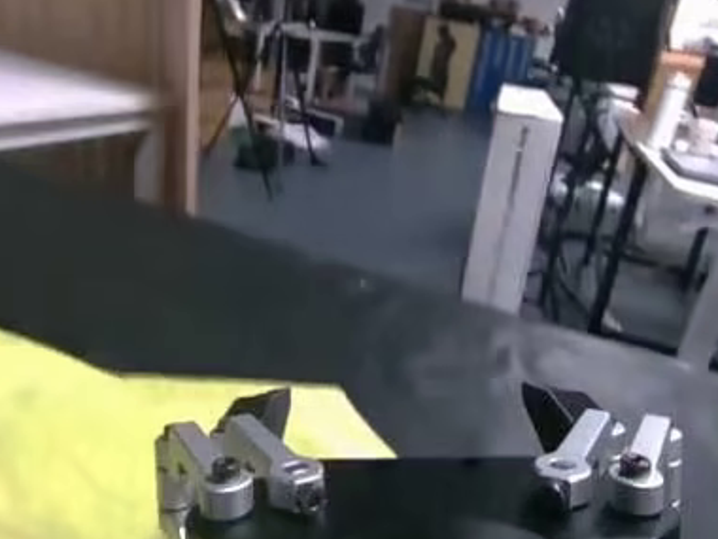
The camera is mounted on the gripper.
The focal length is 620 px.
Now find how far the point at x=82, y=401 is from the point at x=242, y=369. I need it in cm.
9.0 centimeters
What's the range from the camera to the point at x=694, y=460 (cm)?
35.6 centimeters
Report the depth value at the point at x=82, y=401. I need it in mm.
322 millimeters
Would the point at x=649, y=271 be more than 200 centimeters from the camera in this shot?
Yep
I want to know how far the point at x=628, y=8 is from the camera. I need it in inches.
73.0 inches
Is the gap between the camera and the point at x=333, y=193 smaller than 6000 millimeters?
Yep
